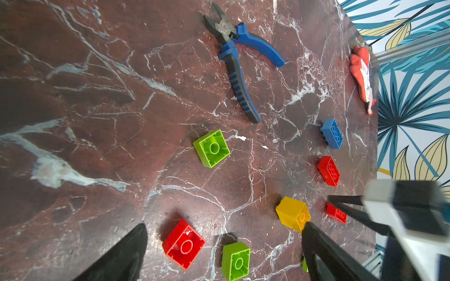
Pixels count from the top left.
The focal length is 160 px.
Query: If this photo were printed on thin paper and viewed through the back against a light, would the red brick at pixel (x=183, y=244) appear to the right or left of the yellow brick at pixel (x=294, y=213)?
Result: right
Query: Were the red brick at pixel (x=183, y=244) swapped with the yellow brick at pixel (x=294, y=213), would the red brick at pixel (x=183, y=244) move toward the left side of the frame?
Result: no
